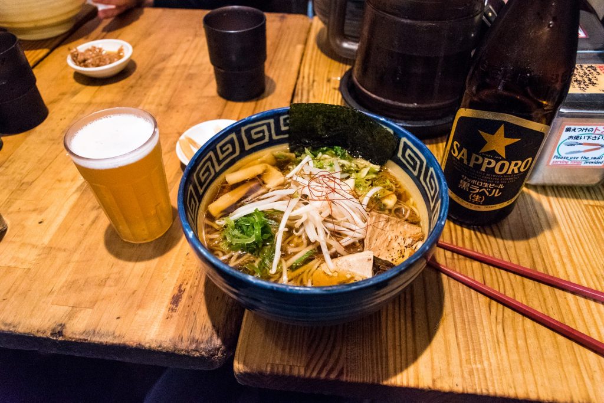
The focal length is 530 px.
Can you tell if the spot at 106,295 is more than 64 cm away from the camera?
=> no
What is the true 3D distance from the black ceramic cup at 237,50 to the small white dish at 107,68?
=> roughly 16.8 cm
Between the small white dish at 107,68 and the beer glass at 124,170, what's closest to the camera?
=> the beer glass
Estimate how far the white plate at 202,134 lies from the beer glass at 124,170 in the physical scene.
=> roughly 14.3 cm
Tell me how far into the scene the black ceramic cup at 237,50 sits, measured from the camera.
=> roughly 58.0 cm
What's the 3D distance the spot at 20,273 to the spot at 391,312?
=> roughly 30.0 cm
Which is nearest the camera out of the white plate at 202,134 and the spot at 391,312?
=> the spot at 391,312
Any idea how far the spot at 106,295 is from the spot at 573,261?
=> roughly 38.1 cm
